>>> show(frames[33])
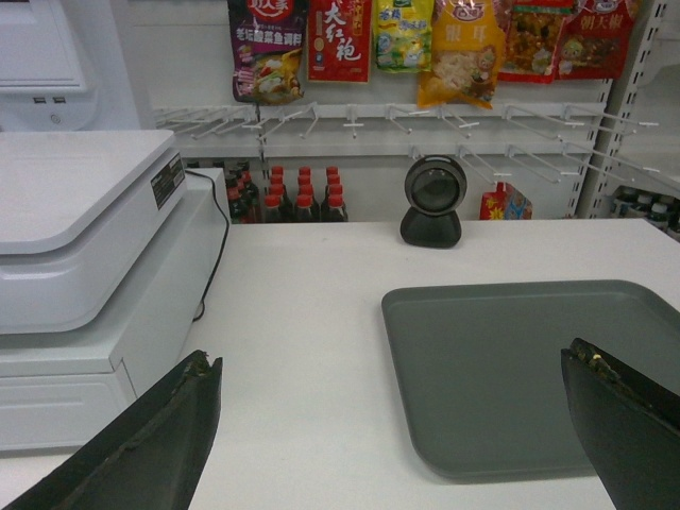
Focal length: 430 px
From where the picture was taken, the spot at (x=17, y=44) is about 0.48 meters away.
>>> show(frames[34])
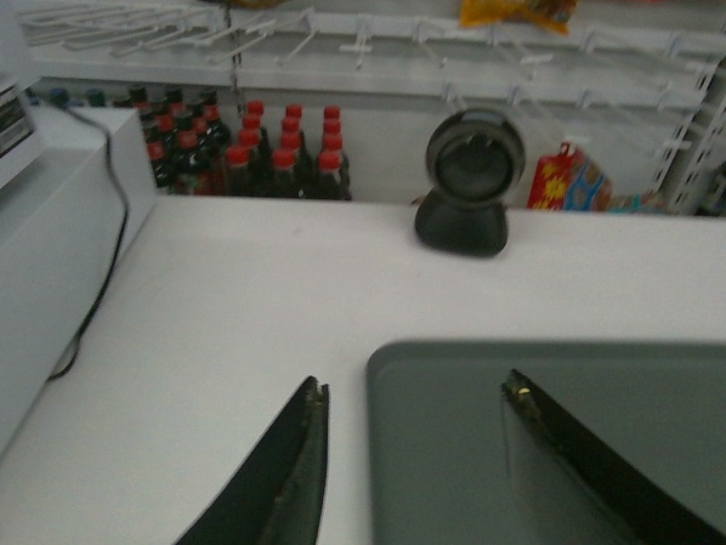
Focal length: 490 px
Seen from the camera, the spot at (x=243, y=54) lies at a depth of 0.85 meters.
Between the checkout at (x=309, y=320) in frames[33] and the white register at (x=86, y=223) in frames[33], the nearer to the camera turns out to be the white register.
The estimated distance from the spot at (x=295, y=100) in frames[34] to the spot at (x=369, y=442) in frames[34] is 0.73 meters.
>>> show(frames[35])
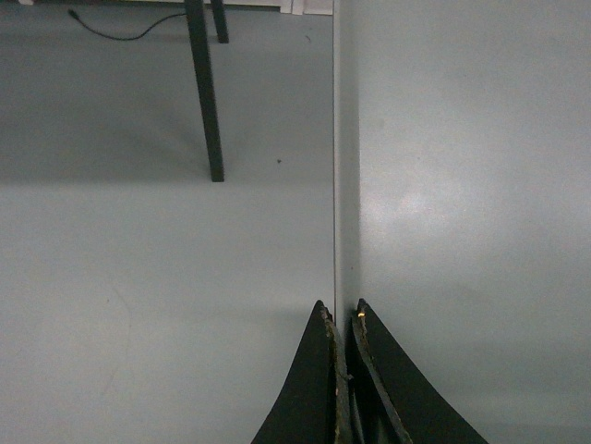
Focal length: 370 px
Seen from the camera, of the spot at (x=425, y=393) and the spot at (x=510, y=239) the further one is the spot at (x=510, y=239).
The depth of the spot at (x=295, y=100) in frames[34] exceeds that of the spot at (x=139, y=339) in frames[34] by 0.50 meters.
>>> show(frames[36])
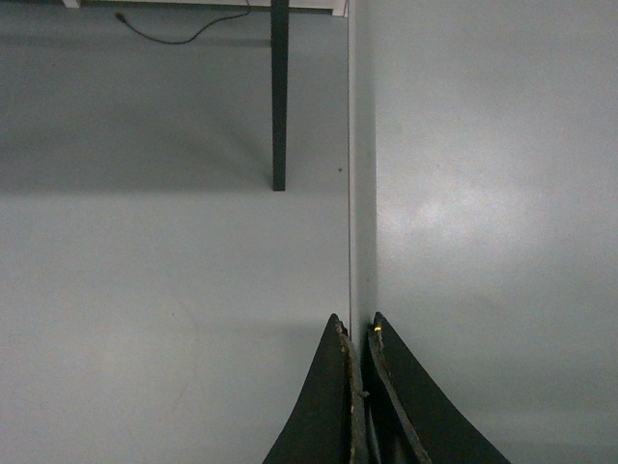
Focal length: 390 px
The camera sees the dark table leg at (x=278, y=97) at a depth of 0.87 meters.
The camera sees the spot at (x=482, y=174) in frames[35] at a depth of 0.12 meters.
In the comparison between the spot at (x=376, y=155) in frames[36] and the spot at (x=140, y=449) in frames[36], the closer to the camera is the spot at (x=376, y=155) in frames[36].
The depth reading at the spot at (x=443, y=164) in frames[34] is 0.45 meters.
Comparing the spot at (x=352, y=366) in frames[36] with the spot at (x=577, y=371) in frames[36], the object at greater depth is the spot at (x=577, y=371) in frames[36].
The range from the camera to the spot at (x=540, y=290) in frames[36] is 0.11 meters.
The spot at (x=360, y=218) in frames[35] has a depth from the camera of 0.12 meters.
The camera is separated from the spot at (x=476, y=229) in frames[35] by 0.11 meters.
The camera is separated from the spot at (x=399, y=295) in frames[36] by 0.11 meters.
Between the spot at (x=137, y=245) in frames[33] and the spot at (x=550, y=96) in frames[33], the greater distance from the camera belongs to the spot at (x=550, y=96) in frames[33].
